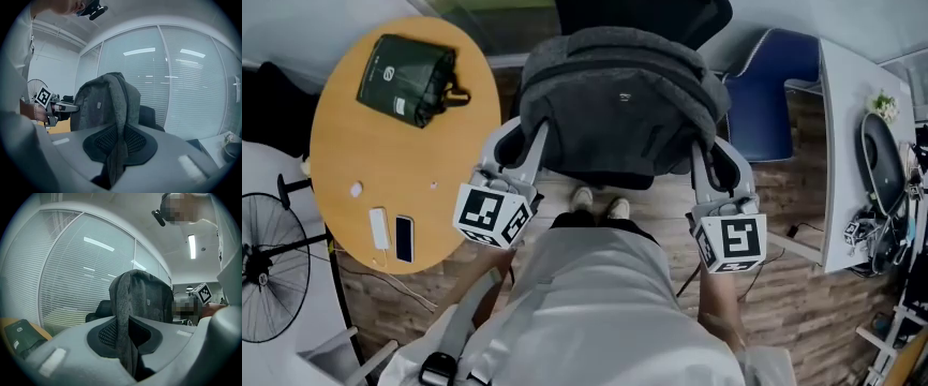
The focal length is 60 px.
Prompt: Estimate how far from the lens pixel (92, 264) is.
Response: About 55.1 centimetres

Prompt: Estimate how far from the lens pixel (79, 253) is.
Response: About 46.3 centimetres

Prompt: Estimate how far from the lens pixel (127, 251) is.
Response: About 82.8 centimetres

